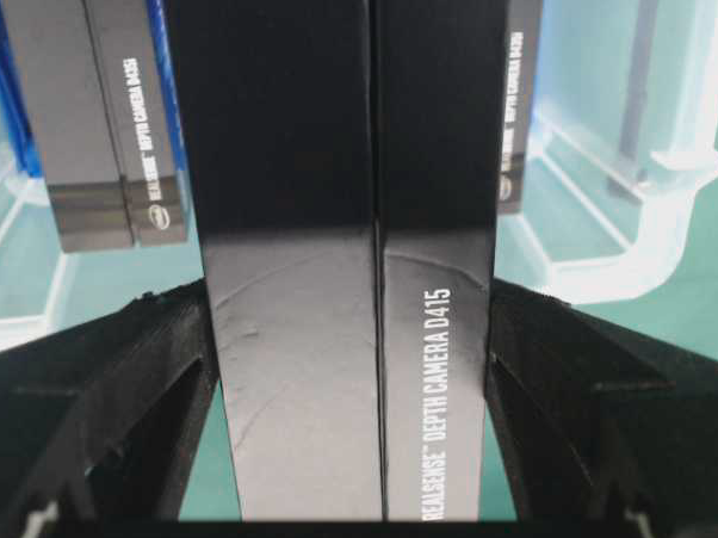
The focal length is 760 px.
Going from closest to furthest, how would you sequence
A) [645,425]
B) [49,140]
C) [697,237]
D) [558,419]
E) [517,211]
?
[645,425] < [558,419] < [49,140] < [517,211] < [697,237]

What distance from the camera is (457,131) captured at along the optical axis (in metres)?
0.125

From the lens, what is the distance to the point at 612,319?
1.756ft

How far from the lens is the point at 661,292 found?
530mm

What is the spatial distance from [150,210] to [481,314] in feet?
0.734

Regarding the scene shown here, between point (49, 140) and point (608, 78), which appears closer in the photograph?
point (49, 140)

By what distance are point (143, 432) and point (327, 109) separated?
0.065m

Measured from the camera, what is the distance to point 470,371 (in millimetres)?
147

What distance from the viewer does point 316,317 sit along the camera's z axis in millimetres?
140

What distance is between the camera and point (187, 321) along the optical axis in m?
0.137

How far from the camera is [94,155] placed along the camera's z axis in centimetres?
31.5

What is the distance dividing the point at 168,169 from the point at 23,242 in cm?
9.6

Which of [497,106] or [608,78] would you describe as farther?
[608,78]

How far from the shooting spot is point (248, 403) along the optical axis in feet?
0.483

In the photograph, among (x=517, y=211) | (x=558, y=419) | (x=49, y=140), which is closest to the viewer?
(x=558, y=419)

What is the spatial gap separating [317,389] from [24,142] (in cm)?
30.4

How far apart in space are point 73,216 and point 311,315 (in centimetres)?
22.2

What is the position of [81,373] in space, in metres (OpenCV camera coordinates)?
(-0.037, 0.014, 0.101)

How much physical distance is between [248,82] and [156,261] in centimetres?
25.0

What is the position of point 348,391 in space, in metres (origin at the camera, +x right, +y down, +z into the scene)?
(-0.002, 0.024, 0.148)

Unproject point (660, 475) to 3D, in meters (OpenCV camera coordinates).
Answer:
(0.034, 0.023, 0.087)

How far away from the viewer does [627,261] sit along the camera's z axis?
0.333 m

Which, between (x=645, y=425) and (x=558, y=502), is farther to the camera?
(x=558, y=502)
